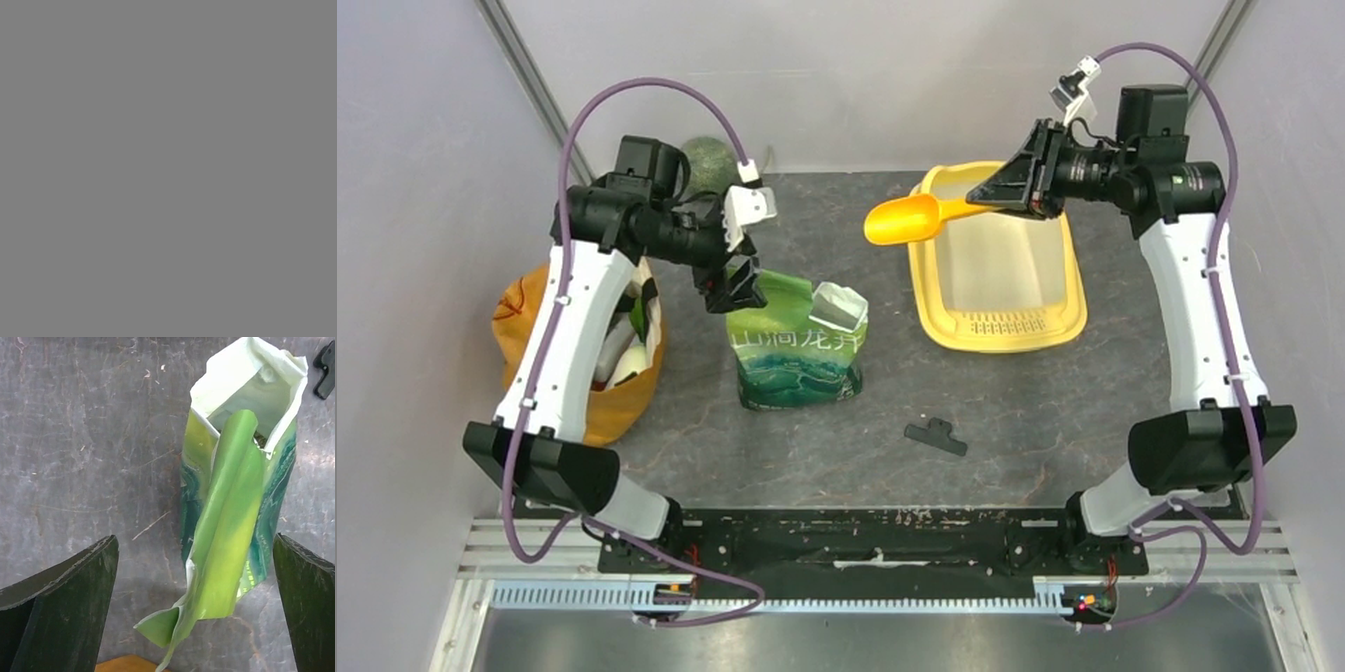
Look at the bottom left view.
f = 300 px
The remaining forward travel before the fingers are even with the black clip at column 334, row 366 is 34 centimeters.
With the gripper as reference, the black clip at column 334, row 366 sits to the right.
